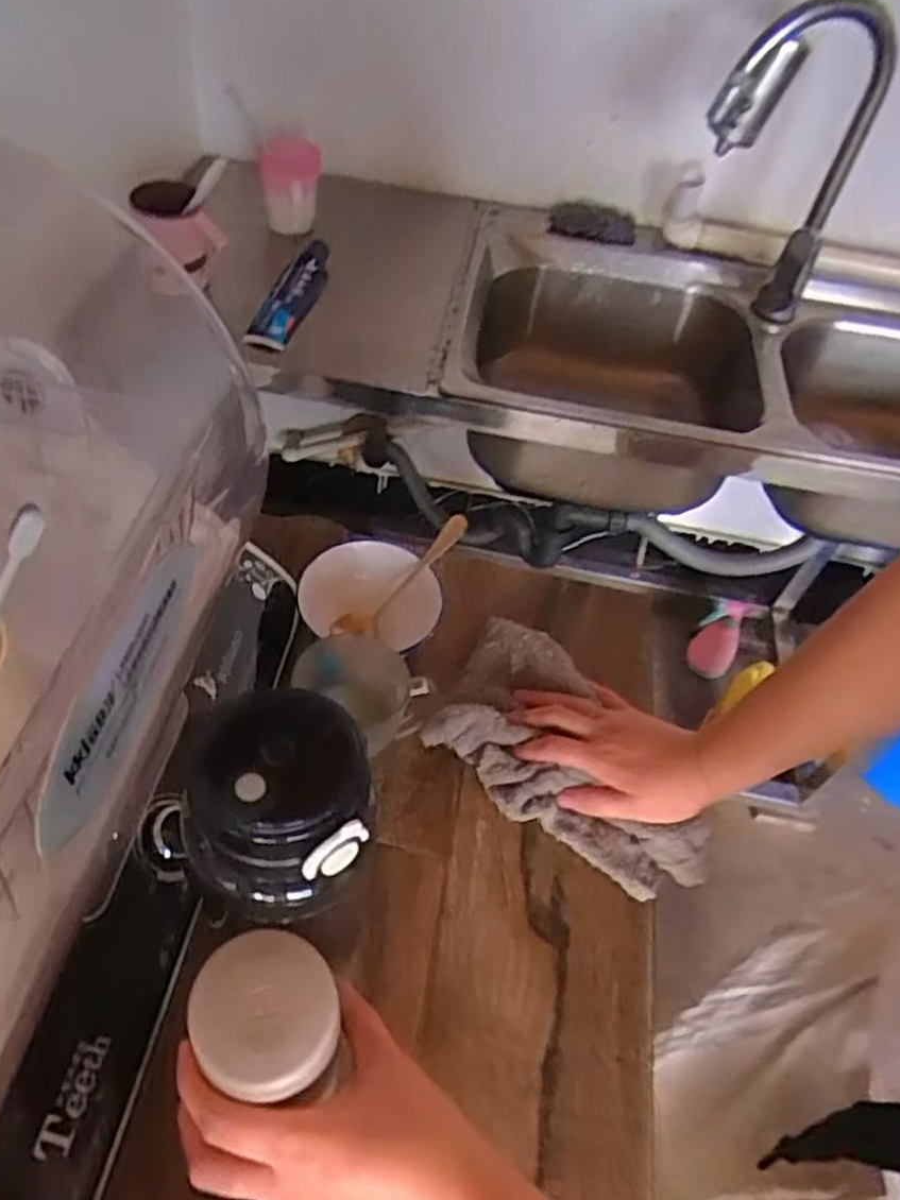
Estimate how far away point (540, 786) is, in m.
0.607
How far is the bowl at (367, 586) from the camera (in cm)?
69.8
